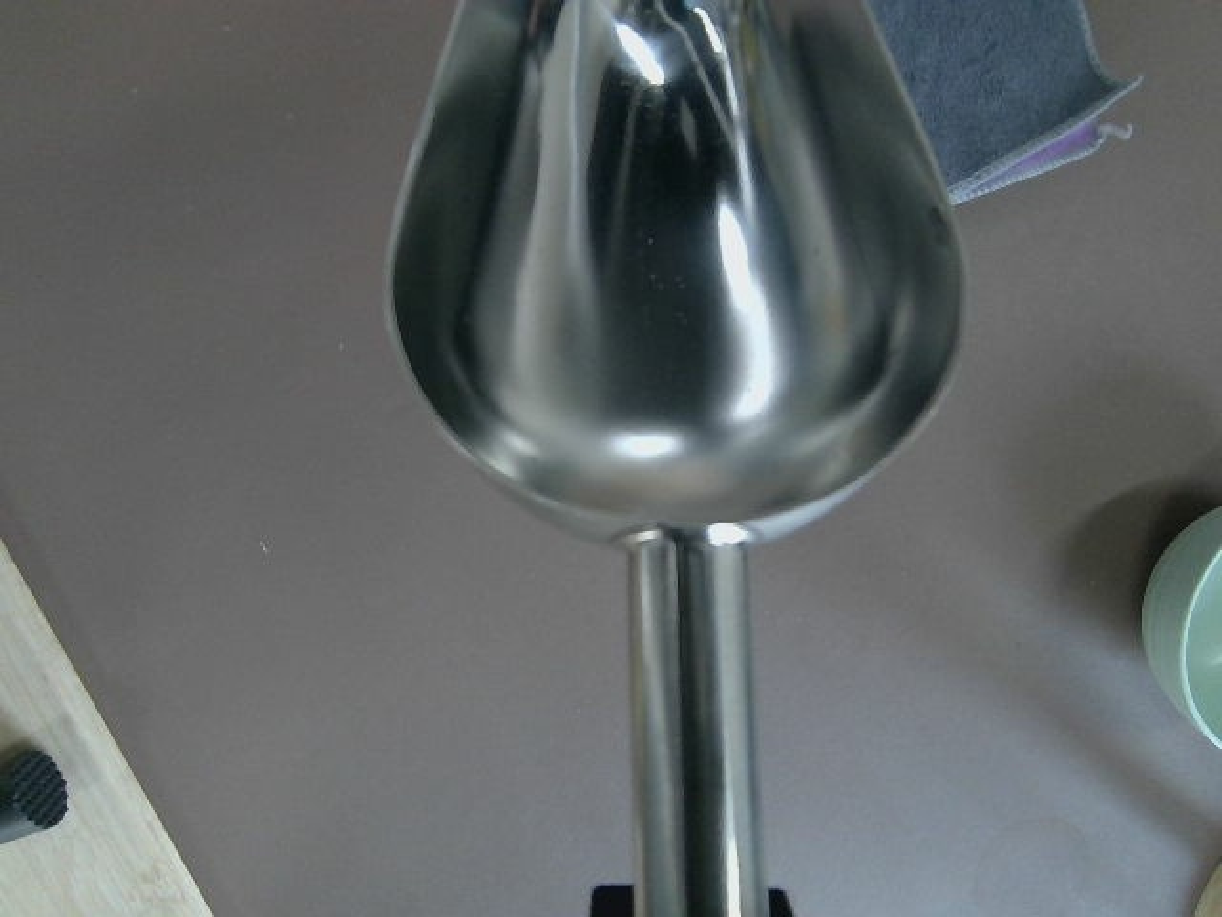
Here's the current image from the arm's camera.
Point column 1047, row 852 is 0 cm above the work surface.
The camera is 39 cm above the work surface.
